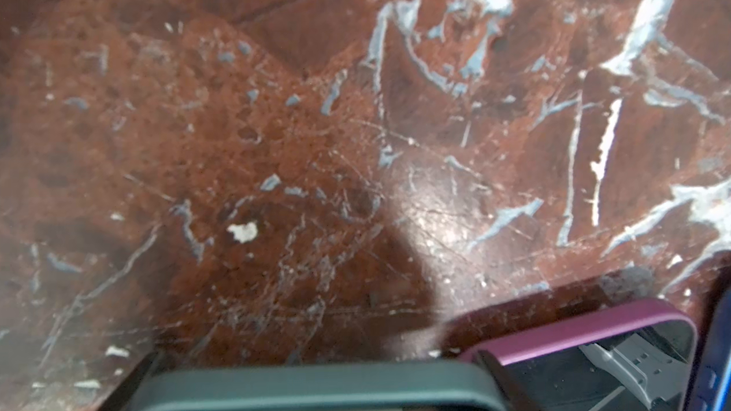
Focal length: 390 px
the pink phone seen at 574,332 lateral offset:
6.7 centimetres to the right
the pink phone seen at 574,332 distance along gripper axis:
1.0 centimetres
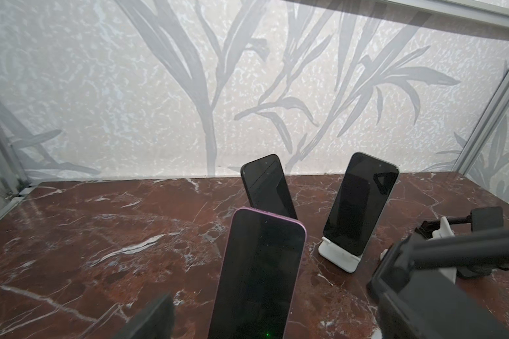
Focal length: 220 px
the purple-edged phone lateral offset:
1.9 centimetres to the left
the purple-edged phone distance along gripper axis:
7.6 centimetres
